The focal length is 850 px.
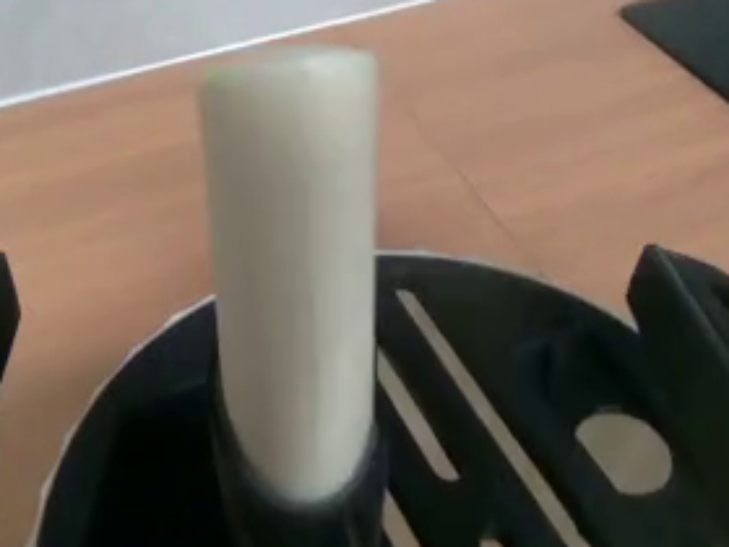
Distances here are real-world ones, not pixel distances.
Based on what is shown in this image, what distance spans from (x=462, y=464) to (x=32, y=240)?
377mm

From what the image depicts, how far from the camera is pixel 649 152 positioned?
1.902 feet

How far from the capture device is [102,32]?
59.7cm

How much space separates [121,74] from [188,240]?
19.1 centimetres

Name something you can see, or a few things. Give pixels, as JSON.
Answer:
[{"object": "utensil", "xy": [290, 264]}]

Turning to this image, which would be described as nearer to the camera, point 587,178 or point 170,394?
point 170,394

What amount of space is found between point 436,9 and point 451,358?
21.71 inches

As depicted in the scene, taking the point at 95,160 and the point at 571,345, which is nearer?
the point at 571,345

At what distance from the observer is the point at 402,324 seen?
20.2 centimetres

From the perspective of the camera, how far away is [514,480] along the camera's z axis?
173 mm

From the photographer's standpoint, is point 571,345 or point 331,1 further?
point 331,1

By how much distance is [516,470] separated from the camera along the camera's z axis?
174 mm

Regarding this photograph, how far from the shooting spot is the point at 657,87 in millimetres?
629

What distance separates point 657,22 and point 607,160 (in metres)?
0.175

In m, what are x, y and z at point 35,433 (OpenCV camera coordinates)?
(-0.158, 0.076, 0.387)

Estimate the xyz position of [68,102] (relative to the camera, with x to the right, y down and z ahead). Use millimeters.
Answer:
(-207, -119, 578)

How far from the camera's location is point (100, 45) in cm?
60.1

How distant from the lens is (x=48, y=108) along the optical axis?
0.572m
